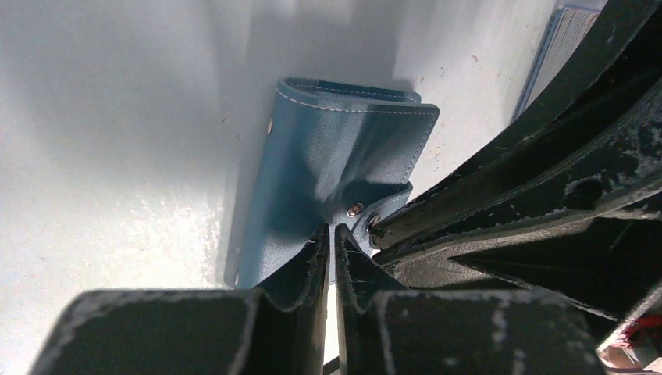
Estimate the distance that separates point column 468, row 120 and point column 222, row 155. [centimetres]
14.5 cm

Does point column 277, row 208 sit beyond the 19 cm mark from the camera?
No

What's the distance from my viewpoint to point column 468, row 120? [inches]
7.7 in

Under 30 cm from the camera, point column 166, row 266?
Yes

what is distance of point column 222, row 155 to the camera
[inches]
4.6 in

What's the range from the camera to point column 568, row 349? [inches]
1.2 in

